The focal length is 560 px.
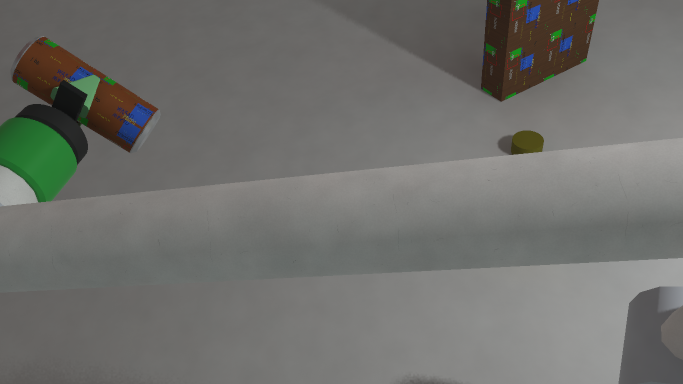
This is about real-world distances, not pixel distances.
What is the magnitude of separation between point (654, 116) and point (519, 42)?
0.24 meters

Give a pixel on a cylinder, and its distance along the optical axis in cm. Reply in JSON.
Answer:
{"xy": [526, 142], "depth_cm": 84.6}

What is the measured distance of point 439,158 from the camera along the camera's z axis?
0.88 metres

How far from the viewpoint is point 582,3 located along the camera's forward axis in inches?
36.17

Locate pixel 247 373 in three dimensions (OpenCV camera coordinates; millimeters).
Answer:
(-109, 211, 648)

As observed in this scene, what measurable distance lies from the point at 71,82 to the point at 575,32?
80.9 centimetres

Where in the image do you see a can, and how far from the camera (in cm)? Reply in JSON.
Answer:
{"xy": [109, 98], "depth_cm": 52.2}

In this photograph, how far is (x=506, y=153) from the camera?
2.844 feet

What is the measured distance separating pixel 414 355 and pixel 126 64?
0.92m

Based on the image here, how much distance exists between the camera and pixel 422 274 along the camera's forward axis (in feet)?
2.37

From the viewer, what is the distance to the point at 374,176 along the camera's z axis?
307mm

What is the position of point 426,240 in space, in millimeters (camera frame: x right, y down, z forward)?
(44, 25, 290)

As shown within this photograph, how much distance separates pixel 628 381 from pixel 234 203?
1.025 ft

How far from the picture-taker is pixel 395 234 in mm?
293

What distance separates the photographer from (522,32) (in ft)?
2.90

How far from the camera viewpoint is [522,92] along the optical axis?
973 millimetres
